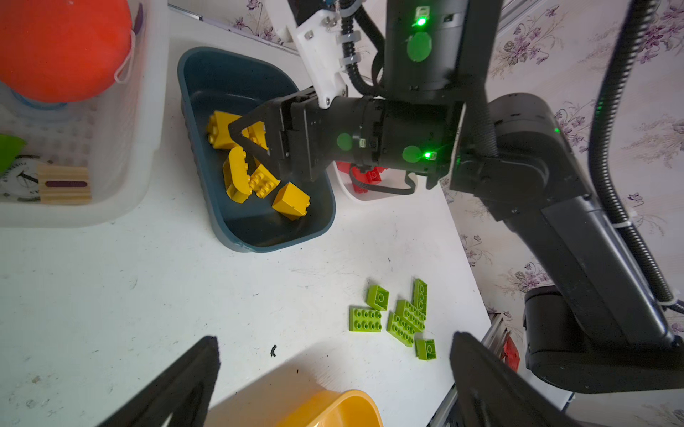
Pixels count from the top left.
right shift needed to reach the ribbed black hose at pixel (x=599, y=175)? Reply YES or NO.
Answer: YES
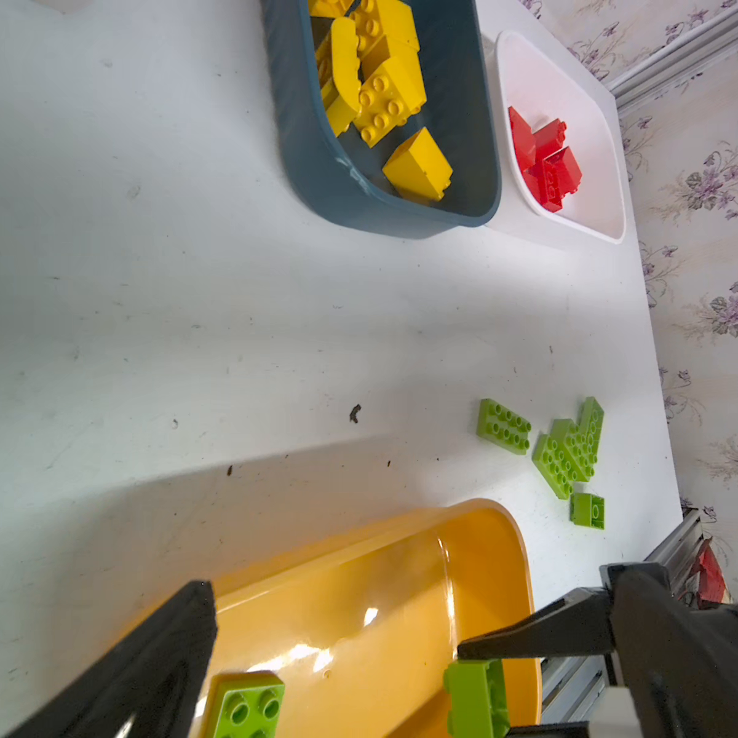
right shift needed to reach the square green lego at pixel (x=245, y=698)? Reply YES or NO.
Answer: NO
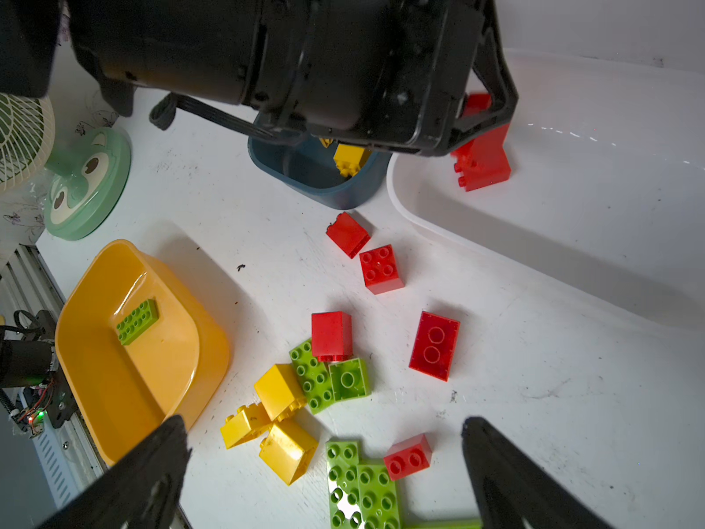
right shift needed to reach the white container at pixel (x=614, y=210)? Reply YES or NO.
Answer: YES
